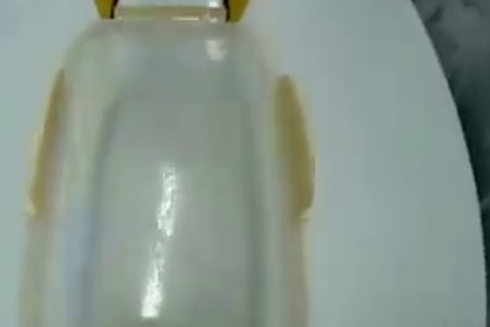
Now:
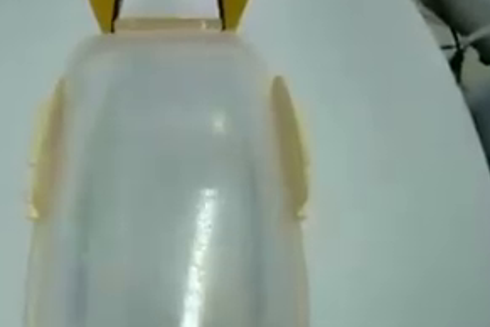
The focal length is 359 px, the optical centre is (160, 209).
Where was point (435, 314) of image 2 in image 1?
[369, 68]
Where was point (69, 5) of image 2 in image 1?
out of view
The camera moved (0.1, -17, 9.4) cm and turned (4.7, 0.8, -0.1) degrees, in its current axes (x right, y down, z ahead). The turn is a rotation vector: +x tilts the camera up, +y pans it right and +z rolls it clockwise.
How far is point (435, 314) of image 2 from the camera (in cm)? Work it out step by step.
In image 1: (369, 68)
Lens distortion: too large to triangulate
Depth: about 17.5 cm
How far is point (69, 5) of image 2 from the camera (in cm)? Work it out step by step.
In image 1: out of view, so can't triangulate
Depth: about 31.9 cm
